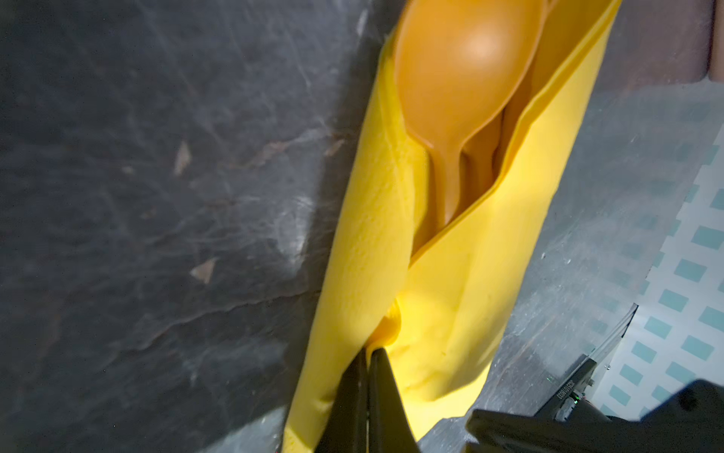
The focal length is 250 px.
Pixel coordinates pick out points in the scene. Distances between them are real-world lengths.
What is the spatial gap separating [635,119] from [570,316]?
17.6 cm

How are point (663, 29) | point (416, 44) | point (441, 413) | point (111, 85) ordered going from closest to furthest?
point (111, 85)
point (416, 44)
point (441, 413)
point (663, 29)

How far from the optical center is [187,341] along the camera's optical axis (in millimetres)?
63

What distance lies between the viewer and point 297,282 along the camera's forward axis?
7.4 centimetres

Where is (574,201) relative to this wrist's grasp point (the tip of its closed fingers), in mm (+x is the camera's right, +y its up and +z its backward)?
(135, 61, -70)

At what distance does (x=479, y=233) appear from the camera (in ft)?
0.28

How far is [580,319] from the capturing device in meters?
0.28

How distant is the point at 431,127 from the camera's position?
0.235 feet

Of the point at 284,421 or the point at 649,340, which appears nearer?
the point at 284,421

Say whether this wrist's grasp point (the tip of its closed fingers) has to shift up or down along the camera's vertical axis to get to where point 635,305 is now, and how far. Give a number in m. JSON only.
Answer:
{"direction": "down", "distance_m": 0.108}

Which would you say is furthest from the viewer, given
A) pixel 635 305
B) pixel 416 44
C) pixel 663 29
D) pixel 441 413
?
pixel 635 305

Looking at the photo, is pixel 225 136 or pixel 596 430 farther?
pixel 596 430

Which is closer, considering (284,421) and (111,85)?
(111,85)

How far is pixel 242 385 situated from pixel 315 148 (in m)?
0.07

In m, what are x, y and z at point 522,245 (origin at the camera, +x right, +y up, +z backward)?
(0.064, -0.010, -0.104)

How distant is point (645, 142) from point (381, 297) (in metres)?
0.27

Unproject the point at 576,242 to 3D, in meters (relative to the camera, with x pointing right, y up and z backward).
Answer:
(0.158, -0.017, -0.192)

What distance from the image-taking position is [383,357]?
85mm

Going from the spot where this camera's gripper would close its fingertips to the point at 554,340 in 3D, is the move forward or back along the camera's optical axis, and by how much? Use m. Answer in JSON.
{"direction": "forward", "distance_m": 0.155}

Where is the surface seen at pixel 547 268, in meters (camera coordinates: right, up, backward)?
(0.126, -0.032, -0.176)

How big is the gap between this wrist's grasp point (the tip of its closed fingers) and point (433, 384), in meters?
0.04

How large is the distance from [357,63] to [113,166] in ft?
0.18

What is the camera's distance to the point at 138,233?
0.167 ft

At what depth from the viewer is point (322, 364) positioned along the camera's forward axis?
79 mm

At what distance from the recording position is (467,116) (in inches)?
2.86

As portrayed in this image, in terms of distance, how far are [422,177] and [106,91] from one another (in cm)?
7.1
